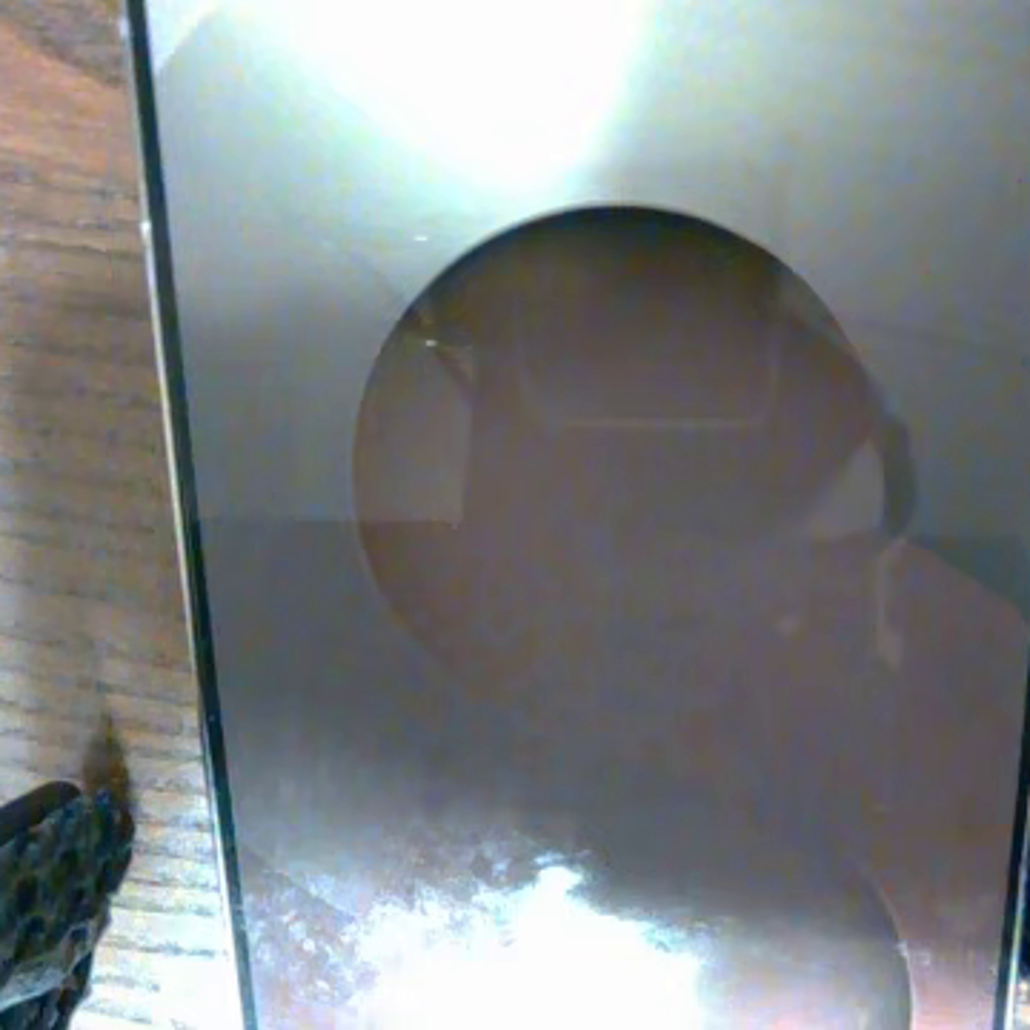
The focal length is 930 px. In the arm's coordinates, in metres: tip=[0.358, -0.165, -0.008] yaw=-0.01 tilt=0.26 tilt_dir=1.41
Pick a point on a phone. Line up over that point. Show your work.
Phone: at (616, 261)
Where the gripper would land: (562, 845)
Gap right in the image ~ 0.004 m
Gap up in the image ~ 0.058 m
Image right, in the arm's axes = (cos(yaw), sin(yaw)) = (cos(-0.01), sin(-0.01)) = (1.000, -0.010)
Image up, in the arm's axes = (-sin(yaw), cos(yaw)) = (0.010, 1.000)
Move = gap right * image right + gap up * image up = 0.004 * (1.000, -0.010) + 0.058 * (0.010, 1.000) = (0.005, 0.058) m
Goal = tip + move = (0.358, -0.165) + (0.005, 0.058) = (0.363, -0.107) m
Length of the move = sqrt(0.005**2 + 0.058**2) = 0.058 m
Lined up to begin with (within 0.02 m)? 0.058 >= 0.02, so no
